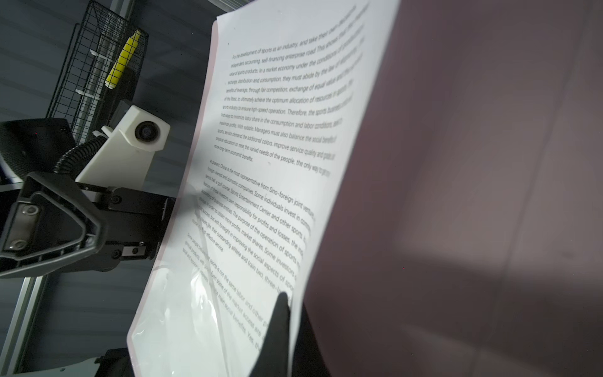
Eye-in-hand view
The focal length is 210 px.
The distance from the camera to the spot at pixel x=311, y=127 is 10.3 centimeters.
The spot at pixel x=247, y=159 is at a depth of 13.8 centimeters.
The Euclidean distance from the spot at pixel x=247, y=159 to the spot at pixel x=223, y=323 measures 9.8 centimeters.
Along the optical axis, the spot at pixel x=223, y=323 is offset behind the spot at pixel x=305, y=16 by 2.1 centimeters.
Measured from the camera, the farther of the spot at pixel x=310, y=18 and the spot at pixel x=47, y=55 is the spot at pixel x=47, y=55.
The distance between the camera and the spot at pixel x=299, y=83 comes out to 11.1 centimeters.
